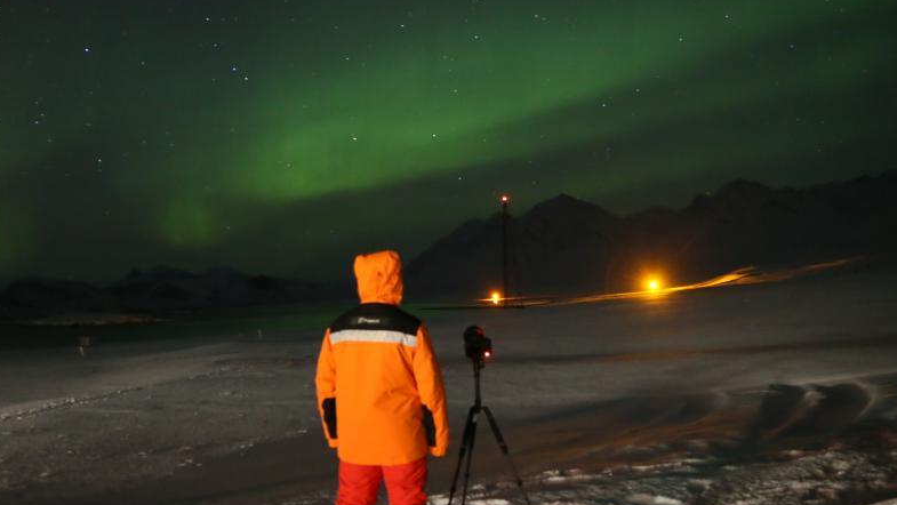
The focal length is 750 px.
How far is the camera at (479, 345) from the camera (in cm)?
550.8
